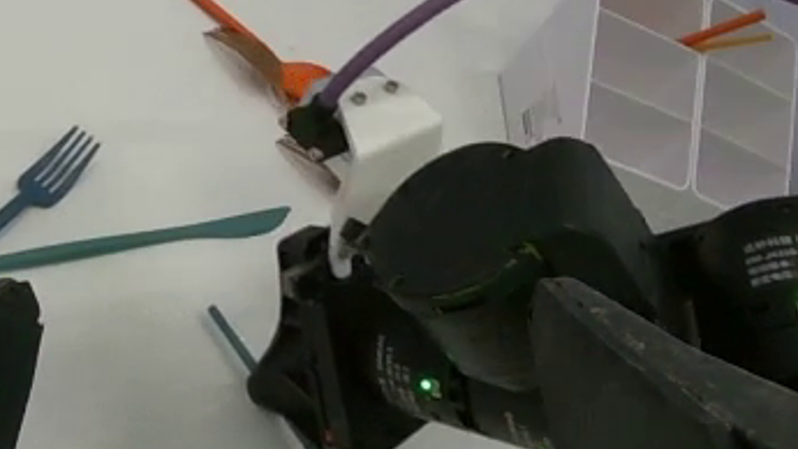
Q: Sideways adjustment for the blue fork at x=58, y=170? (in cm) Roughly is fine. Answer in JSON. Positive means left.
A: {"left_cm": 13}
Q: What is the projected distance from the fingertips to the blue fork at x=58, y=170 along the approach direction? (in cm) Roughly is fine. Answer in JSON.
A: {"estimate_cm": 22}
